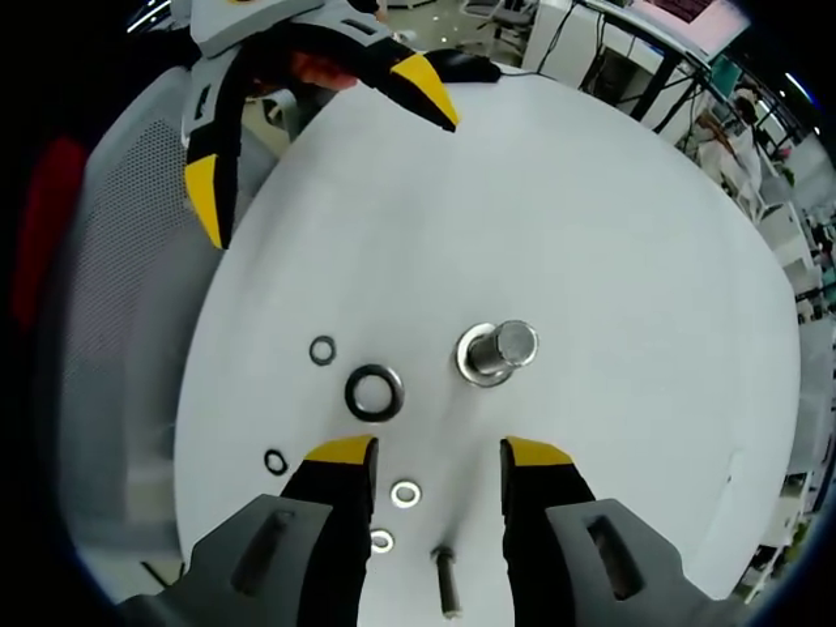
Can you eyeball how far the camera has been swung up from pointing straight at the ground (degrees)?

roughly 15 deg

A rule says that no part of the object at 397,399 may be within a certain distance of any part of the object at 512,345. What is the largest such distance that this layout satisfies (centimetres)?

roughly 4.1 centimeters

